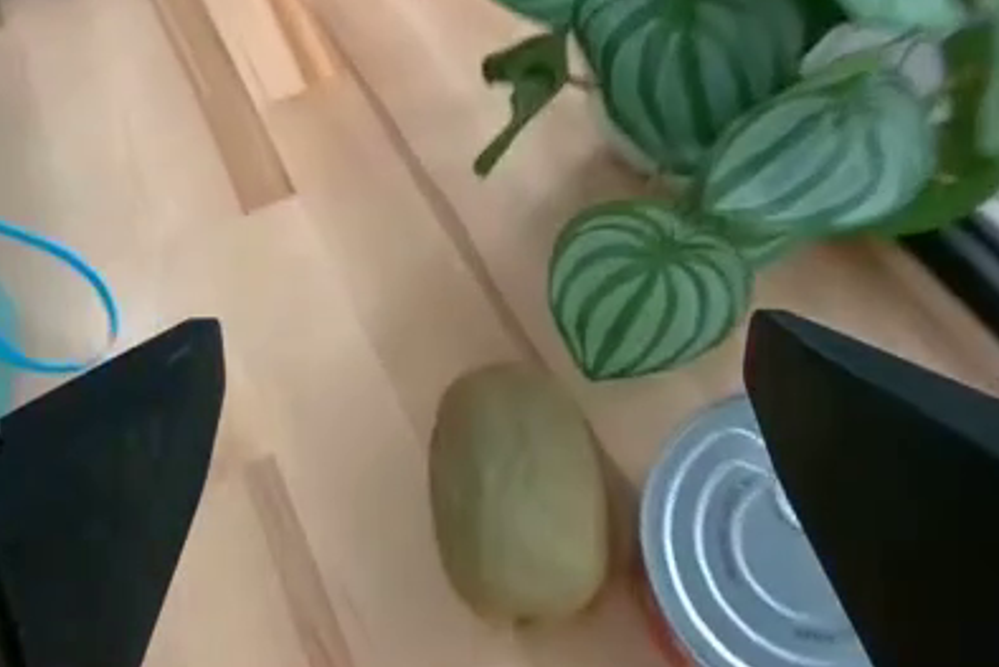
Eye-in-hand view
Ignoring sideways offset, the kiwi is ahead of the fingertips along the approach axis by 7.9 cm.
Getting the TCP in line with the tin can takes 7.6 cm to the right and 10.0 cm down.
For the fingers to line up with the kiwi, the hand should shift 1.3 cm to the right.
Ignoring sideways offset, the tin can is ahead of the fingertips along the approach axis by 7.2 cm.
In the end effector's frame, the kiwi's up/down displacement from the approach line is 8.4 cm down.
